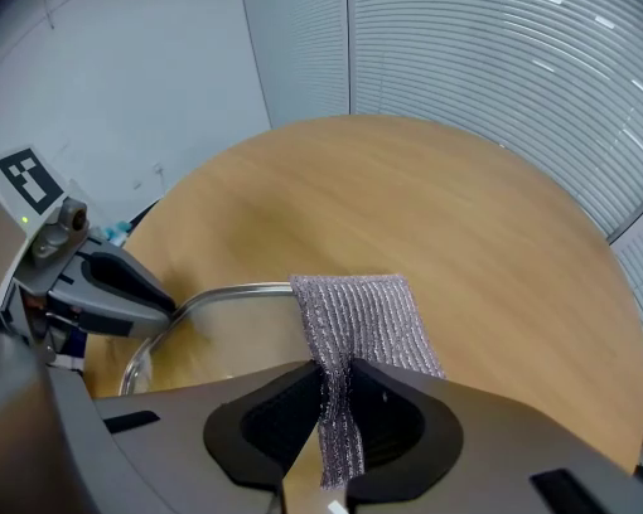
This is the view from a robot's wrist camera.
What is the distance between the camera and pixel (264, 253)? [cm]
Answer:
about 19.6 centimeters
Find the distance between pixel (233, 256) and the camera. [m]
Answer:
about 0.200 meters
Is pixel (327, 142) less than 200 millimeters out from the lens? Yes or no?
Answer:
no
